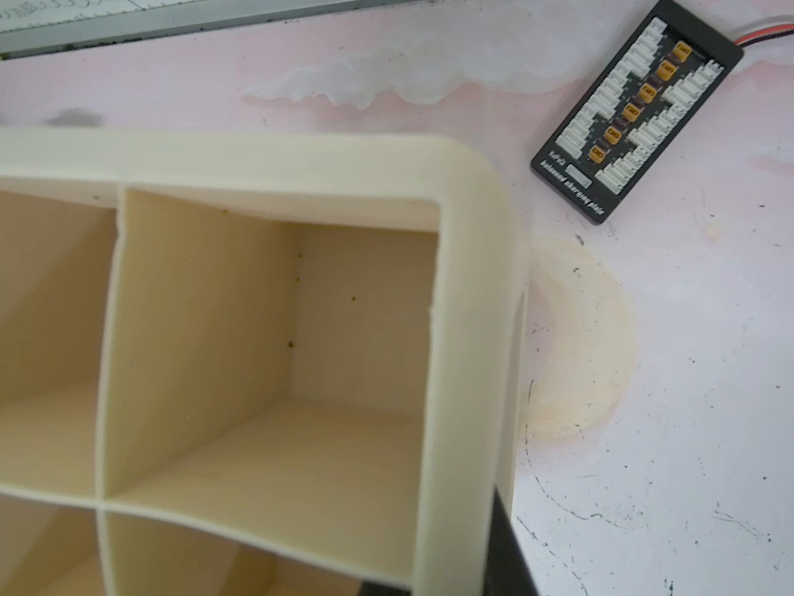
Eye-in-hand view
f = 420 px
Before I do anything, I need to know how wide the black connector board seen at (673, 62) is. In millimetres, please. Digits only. 66
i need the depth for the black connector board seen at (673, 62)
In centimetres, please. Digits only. 28.9
